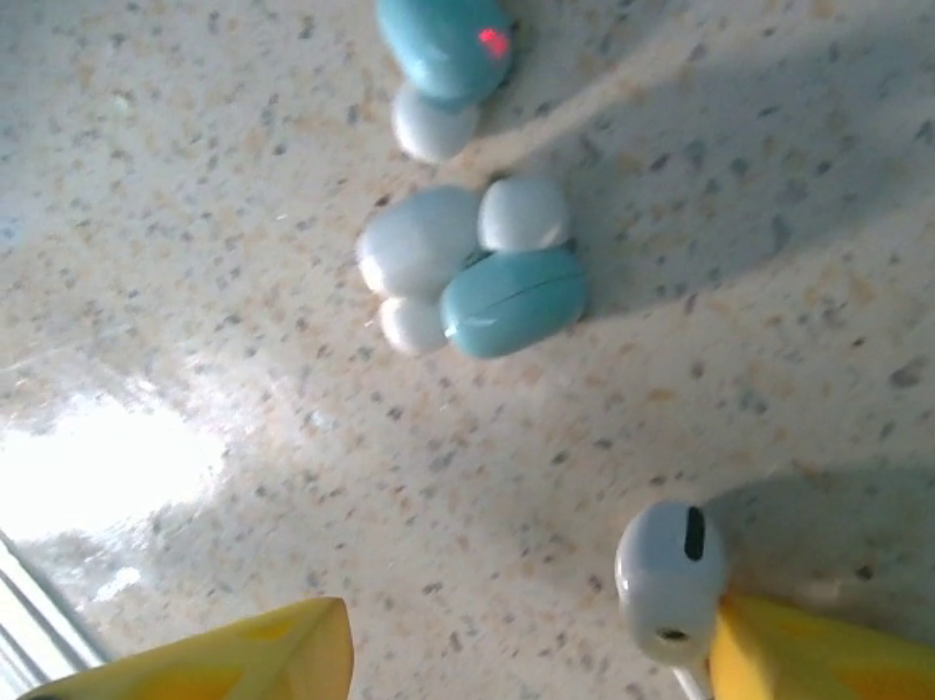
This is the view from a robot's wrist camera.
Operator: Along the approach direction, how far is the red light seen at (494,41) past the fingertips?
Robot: Approximately 2.8 cm.
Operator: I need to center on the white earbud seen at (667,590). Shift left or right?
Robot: Right.
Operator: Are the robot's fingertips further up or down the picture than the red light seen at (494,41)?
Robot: Down.
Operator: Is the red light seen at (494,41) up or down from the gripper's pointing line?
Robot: Up.
